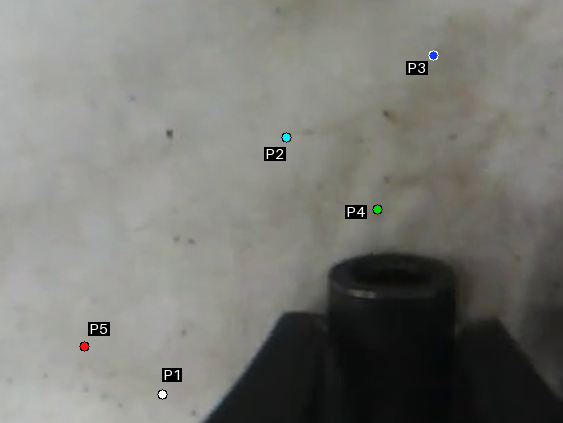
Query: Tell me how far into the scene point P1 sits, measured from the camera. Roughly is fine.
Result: ~0.13 m.
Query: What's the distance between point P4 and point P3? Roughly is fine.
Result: ~0.02 m.
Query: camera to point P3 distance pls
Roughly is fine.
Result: ~0.11 m.
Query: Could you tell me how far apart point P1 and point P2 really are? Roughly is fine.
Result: ~0.04 m.
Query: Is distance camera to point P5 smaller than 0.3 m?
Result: Yes.
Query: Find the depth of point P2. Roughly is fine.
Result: ~0.12 m.
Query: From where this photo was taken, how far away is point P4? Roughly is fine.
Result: ~0.12 m.
